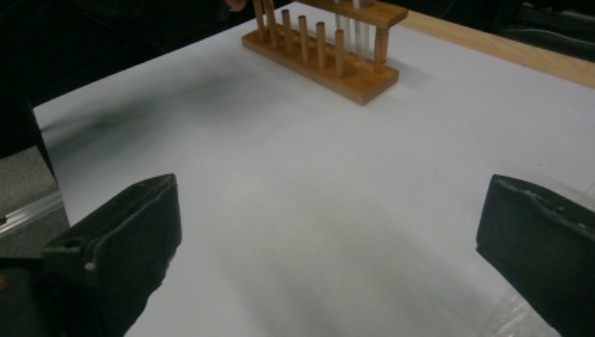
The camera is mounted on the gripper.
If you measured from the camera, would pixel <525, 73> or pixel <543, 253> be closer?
Pixel <543, 253>
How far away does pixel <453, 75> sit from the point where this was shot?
About 14.7 inches
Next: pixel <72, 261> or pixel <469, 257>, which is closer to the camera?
Pixel <72, 261>
